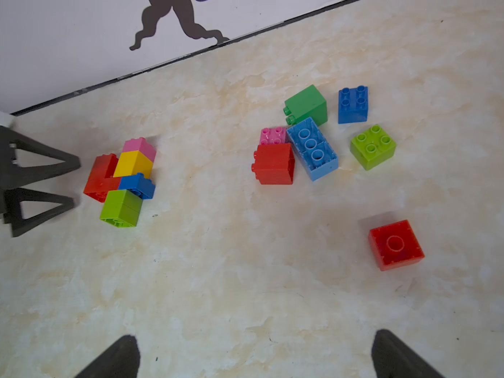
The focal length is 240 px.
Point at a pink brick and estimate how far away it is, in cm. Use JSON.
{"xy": [140, 145], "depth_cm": 35.1}
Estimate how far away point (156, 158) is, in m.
0.376
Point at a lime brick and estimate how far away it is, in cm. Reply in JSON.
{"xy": [374, 145], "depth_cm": 24.5}
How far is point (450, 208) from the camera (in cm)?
22.4
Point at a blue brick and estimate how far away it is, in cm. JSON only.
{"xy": [316, 154], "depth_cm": 27.0}
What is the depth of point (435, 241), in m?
0.218
